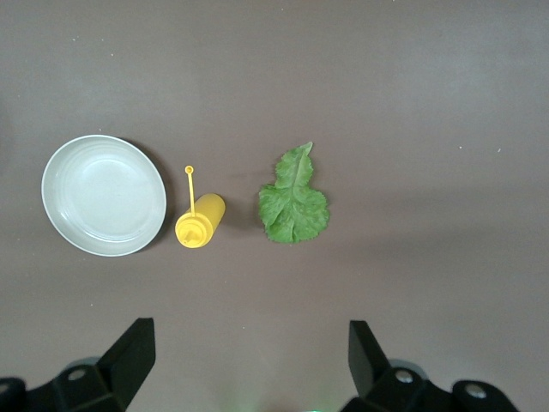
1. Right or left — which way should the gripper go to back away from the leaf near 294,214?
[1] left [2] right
[1]
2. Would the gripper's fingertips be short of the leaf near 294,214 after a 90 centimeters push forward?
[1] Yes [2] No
[2]
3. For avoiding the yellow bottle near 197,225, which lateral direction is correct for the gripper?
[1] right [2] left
[1]
